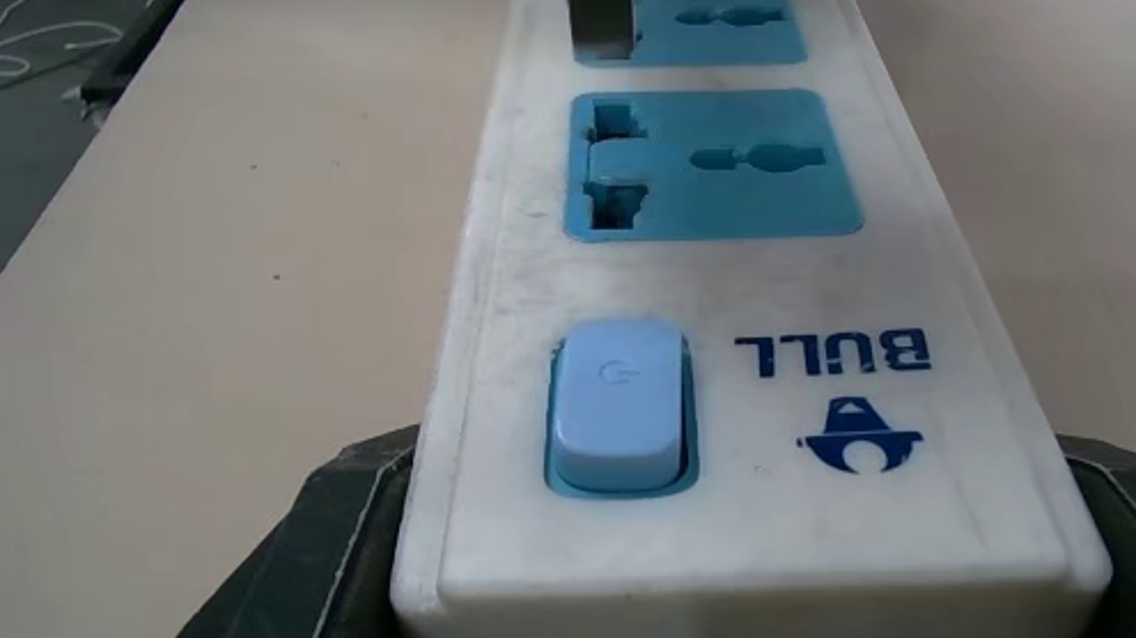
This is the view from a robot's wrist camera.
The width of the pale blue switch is 10 mm.
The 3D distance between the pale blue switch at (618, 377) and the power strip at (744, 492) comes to 14 mm.
